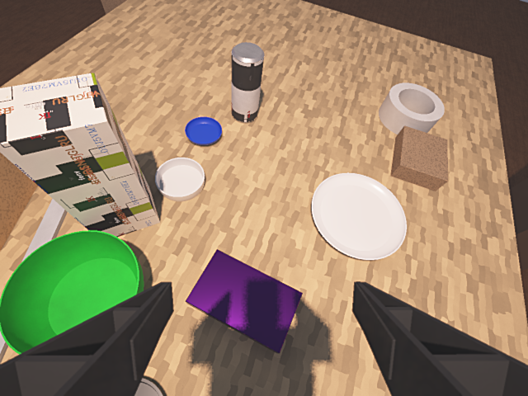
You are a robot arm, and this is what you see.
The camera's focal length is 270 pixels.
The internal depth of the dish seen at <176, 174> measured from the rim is 1.7 centimeters.
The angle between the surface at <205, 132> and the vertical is 90°.
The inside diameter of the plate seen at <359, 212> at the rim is 15.5 centimeters.
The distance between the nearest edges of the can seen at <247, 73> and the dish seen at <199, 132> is 3.7 centimeters.
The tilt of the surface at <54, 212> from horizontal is 0°.
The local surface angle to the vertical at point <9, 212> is 0°.
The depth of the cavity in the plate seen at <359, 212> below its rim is 1.1 centimeters.
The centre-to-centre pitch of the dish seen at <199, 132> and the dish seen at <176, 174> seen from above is 11.2 centimeters.
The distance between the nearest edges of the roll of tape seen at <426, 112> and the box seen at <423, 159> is 1.0 centimeters.
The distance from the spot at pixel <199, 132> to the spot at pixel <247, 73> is 14.1 centimeters.
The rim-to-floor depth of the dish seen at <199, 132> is 1.1 centimeters.
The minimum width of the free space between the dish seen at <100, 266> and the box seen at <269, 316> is 5.1 centimeters.
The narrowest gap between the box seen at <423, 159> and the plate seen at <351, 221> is 4.4 centimeters.
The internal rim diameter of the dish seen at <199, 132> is 6.5 centimeters.
